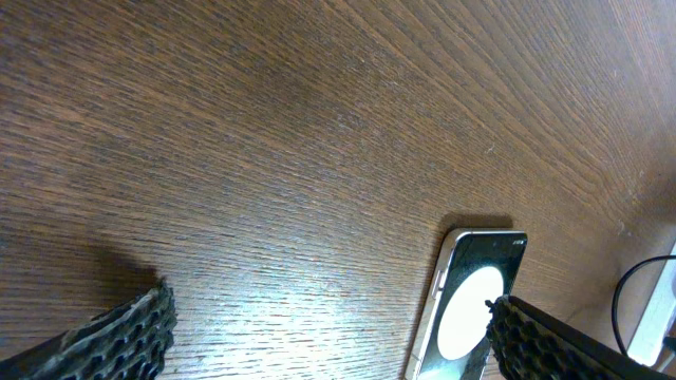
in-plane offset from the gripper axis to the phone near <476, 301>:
Right 7.6 centimetres, down 6.4 centimetres.
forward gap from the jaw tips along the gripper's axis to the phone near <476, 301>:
7.1 centimetres.
